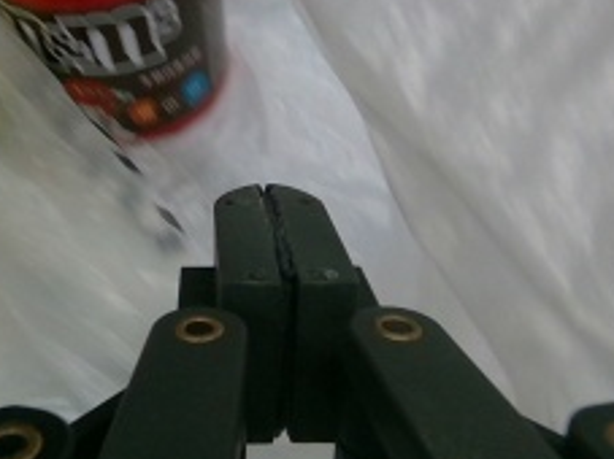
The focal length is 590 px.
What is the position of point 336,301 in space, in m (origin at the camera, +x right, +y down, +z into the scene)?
(0.004, 0.009, 0.079)

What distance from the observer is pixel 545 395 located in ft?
0.52

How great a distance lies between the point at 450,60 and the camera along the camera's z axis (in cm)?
20.8

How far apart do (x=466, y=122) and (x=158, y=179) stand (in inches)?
3.91

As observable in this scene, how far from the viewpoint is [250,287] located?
79mm

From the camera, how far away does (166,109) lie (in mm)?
174

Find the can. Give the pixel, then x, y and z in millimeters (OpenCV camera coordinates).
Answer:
(104, 17), at (-49, -52, 137)

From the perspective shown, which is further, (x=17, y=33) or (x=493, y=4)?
(x=493, y=4)

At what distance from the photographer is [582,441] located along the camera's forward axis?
0.06 m

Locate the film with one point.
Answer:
(499, 71)

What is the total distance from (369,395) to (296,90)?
0.15 metres

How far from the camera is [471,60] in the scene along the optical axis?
20.8 cm

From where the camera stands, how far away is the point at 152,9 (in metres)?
0.14

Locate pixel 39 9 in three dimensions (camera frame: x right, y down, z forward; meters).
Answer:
(-0.064, -0.053, 0.133)

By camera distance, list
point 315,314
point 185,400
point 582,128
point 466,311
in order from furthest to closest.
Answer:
point 582,128, point 466,311, point 315,314, point 185,400

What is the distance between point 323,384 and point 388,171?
11.3 centimetres

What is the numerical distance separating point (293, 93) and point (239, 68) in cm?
2.2

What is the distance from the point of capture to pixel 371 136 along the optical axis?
0.19 meters

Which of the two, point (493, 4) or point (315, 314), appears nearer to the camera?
point (315, 314)
